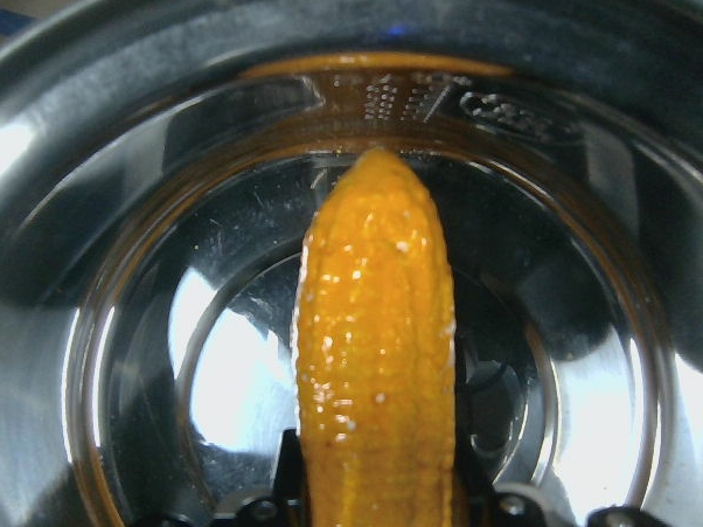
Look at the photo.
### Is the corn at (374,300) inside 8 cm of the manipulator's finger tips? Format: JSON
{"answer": true}

